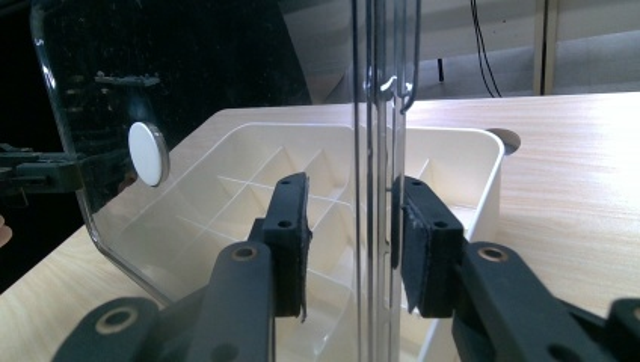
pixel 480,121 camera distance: 357 millimeters
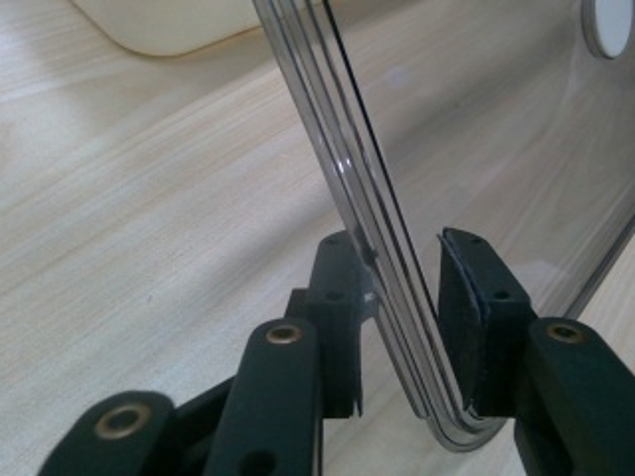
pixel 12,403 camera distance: 127 millimeters
